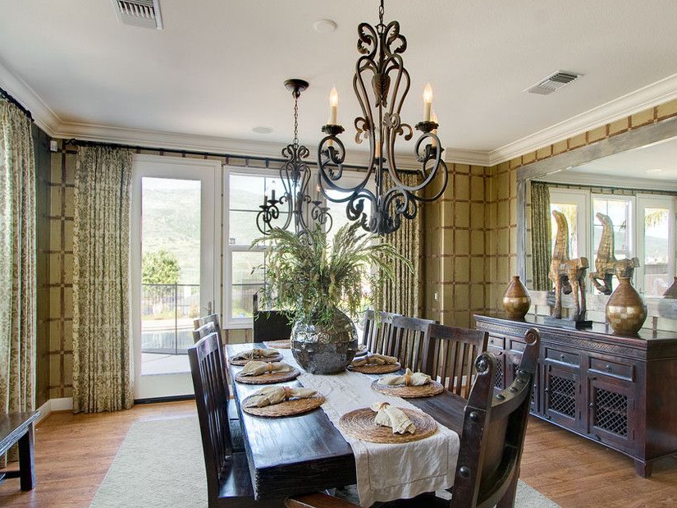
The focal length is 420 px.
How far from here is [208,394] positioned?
165cm

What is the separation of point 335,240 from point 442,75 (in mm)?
1603

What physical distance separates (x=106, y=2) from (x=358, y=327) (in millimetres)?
3494

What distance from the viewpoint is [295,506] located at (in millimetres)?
1155

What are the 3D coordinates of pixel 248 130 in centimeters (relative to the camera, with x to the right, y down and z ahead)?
(-88, -119, 417)

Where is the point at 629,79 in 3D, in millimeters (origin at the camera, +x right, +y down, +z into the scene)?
(2025, -1211, 3023)

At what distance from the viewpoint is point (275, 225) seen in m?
4.52

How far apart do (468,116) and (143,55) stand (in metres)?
2.59

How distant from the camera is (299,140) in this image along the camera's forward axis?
451 cm

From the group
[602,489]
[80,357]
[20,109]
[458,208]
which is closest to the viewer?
[602,489]

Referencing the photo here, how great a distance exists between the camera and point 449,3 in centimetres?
217

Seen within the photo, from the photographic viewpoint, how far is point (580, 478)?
268 cm

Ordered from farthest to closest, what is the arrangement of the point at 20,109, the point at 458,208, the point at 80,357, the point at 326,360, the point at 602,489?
the point at 458,208
the point at 80,357
the point at 20,109
the point at 602,489
the point at 326,360

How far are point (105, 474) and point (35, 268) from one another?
5.76 feet

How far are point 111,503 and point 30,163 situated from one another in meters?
2.56

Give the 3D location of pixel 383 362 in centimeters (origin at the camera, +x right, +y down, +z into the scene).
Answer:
(25, 61, 238)

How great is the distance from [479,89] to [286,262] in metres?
2.10

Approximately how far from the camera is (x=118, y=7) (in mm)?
2209

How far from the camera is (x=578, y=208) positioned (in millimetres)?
3864

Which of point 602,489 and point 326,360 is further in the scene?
point 602,489

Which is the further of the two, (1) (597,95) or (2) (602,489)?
(1) (597,95)

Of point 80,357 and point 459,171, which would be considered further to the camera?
point 459,171

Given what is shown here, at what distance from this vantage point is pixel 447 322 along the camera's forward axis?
4854mm
